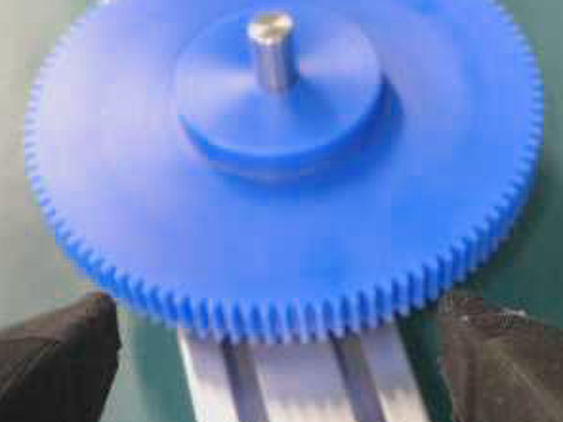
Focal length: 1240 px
the spot at (413, 138) ↔ the shaft at (271, 44) distance = 0.048 metres.
depth reading for the shaft at (271, 44) = 0.339 metres.
further back: the spot at (432, 130) or the spot at (0, 14) = The spot at (0, 14).
